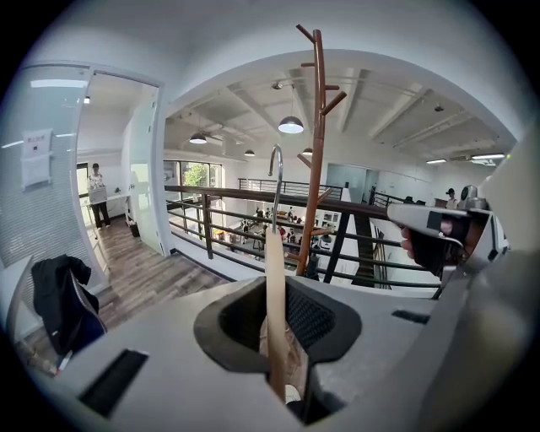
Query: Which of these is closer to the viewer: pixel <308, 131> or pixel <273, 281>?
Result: pixel <273, 281>
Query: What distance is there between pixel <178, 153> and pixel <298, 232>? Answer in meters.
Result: 5.97
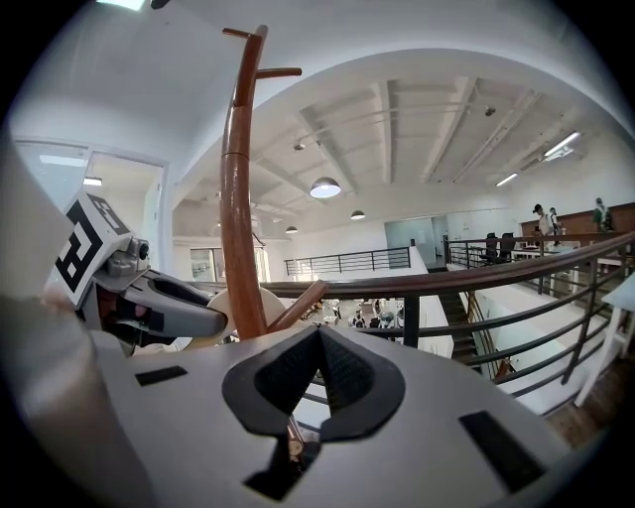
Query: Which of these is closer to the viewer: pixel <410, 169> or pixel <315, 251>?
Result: pixel <410, 169>
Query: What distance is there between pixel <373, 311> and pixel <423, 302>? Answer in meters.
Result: 2.05
